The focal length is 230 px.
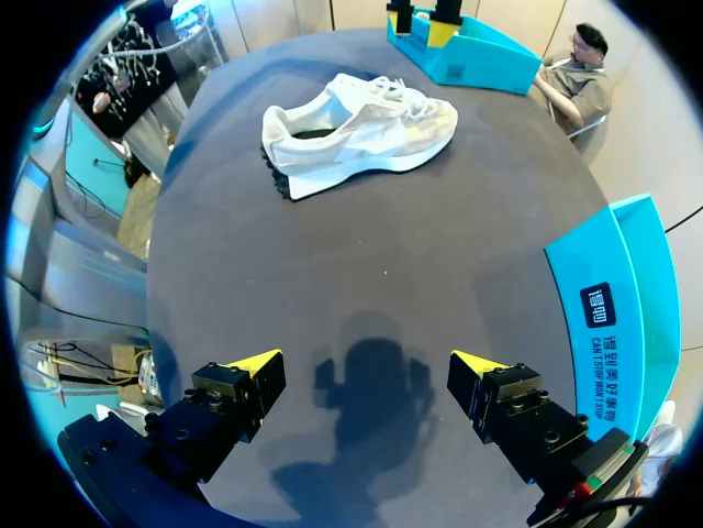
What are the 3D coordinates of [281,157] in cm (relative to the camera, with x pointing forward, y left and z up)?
(23.1, 9.9, 12.9)

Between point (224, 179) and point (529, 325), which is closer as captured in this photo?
point (529, 325)

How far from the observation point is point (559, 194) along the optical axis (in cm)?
30.1

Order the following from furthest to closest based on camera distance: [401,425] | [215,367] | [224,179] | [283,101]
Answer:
[283,101] → [224,179] → [401,425] → [215,367]

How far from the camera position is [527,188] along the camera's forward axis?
0.988 ft

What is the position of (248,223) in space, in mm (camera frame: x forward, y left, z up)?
(289, 166, 65)

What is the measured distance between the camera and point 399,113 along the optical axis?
8.95 inches

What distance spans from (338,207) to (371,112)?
5.05 inches

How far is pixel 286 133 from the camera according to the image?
20.7 centimetres

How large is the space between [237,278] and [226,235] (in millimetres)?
70

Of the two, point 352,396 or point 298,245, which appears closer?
point 352,396

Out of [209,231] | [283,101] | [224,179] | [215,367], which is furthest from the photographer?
[283,101]

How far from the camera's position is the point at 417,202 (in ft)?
0.958

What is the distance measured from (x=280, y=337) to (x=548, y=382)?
1.207 feet

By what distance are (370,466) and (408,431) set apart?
0.068 meters

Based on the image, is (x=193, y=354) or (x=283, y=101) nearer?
(x=193, y=354)

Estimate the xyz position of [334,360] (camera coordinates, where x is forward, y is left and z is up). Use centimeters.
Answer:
(24.3, 3.7, -10.0)

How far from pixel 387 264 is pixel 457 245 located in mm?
94

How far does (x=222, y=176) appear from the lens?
1.034 feet

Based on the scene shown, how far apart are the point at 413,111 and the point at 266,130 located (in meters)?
0.180

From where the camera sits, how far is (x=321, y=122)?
262 millimetres

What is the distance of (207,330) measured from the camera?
0.250 m

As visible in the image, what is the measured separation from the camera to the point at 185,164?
332 millimetres
